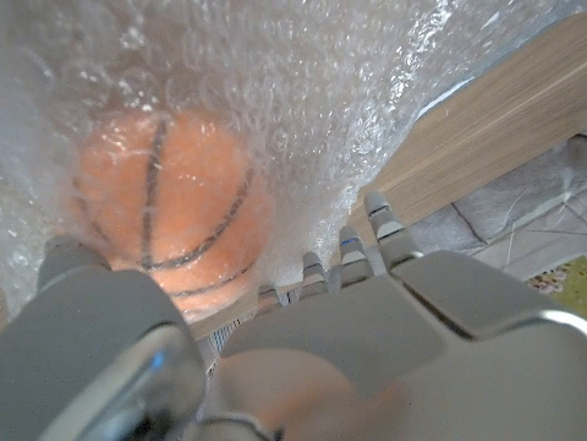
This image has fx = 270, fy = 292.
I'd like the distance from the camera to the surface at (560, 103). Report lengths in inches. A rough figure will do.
13 in
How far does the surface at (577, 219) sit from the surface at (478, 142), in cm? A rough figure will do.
17 cm
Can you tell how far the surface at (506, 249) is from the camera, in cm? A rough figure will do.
41 cm
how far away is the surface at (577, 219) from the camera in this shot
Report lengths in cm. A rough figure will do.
38 cm
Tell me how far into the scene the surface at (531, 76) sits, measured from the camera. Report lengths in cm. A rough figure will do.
27 cm
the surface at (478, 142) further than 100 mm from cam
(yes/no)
yes
